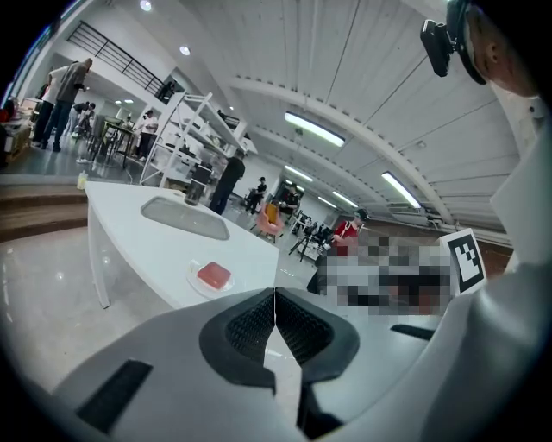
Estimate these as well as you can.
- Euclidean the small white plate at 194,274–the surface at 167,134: 2.53 m
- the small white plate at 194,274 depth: 0.27 m
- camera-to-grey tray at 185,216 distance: 0.50 m
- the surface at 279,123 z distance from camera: 2.88 m
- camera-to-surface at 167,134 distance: 1.53 m
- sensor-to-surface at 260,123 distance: 3.33 m
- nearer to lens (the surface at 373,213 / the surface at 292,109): the surface at 292,109
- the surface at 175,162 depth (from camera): 1.62 m
